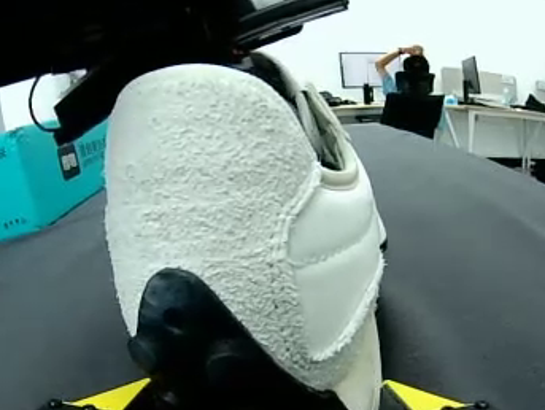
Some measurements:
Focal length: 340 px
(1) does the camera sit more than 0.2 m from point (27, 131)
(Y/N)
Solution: Y
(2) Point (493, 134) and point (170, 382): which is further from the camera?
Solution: point (493, 134)
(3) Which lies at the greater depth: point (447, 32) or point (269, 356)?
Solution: point (447, 32)
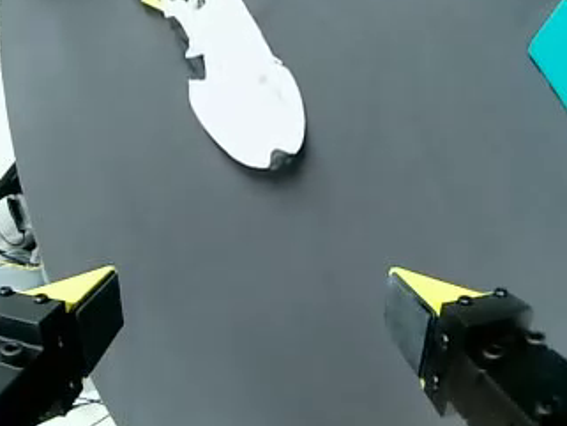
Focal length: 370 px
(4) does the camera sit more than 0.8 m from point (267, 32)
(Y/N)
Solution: N
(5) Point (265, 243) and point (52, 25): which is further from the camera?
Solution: point (52, 25)
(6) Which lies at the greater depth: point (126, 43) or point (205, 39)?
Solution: point (126, 43)
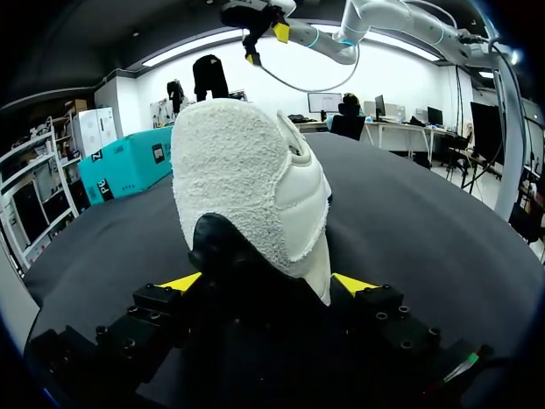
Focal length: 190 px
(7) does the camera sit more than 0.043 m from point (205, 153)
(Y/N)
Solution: Y
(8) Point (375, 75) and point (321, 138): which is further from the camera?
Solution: point (375, 75)
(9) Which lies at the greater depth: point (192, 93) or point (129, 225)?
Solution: point (192, 93)
